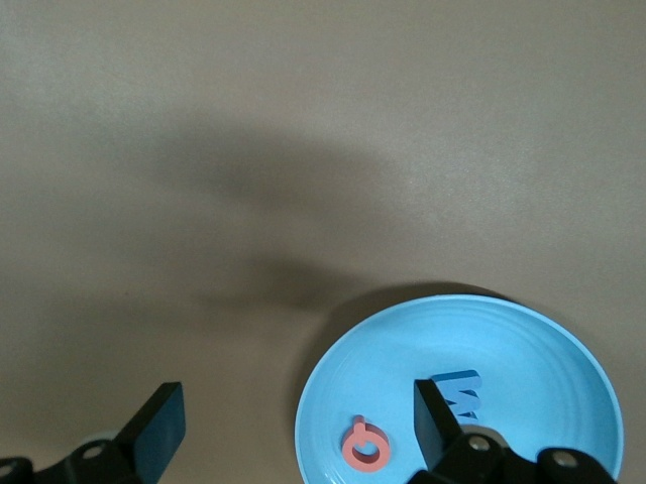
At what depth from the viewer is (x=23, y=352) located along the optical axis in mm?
285

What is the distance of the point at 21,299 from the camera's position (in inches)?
10.91

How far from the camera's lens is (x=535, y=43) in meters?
0.218

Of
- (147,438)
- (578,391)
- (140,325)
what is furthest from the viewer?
(140,325)

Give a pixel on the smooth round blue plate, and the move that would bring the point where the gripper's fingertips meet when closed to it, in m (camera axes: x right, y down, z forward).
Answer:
[526,333], offset (0.134, -0.005, 0.074)

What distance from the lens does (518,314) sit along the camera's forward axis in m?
0.227

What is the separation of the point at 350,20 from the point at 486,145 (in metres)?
0.108

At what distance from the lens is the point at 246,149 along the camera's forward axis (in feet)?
0.799

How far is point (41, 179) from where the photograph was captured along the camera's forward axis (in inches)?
10.21

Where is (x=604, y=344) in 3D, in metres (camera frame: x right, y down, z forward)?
(0.177, 0.064, 0.245)

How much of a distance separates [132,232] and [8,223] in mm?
90

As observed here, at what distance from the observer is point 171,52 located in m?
0.237

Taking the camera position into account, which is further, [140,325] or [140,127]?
[140,325]

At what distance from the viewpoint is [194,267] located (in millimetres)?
261

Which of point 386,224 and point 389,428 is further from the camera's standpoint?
point 389,428

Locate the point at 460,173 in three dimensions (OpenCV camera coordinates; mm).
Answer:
(82, -42, 235)

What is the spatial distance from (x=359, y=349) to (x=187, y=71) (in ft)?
0.670

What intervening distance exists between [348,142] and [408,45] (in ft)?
0.211
